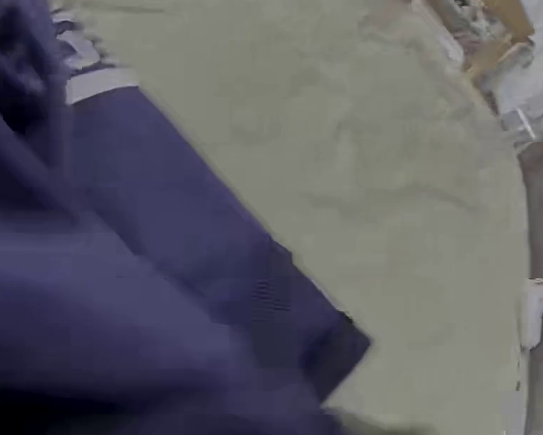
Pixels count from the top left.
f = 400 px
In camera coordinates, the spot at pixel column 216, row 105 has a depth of twenty-five centimetres.
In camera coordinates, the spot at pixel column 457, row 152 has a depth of fifty-four centimetres.
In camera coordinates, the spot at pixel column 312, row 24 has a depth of forty-one centimetres.
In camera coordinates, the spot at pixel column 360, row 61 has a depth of forty-four centimetres.
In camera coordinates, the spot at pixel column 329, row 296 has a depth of twenty-four centimetres.
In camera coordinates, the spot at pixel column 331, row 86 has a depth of thirty-six centimetres.
